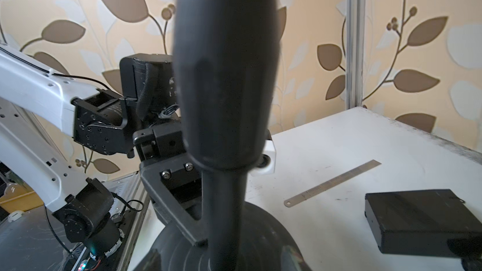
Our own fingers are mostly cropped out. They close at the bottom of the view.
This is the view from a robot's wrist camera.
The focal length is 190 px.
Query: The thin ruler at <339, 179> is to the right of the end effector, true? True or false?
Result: true
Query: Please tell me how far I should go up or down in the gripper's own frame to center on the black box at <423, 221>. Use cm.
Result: 10.2 centimetres down
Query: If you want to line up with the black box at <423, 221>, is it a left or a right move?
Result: right
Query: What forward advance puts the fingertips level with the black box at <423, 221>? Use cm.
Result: 12.4 centimetres
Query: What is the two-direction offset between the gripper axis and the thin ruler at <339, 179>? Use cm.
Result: 24.9 centimetres right; 14.5 centimetres down
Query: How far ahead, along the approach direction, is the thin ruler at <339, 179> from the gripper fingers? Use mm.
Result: 275 millimetres
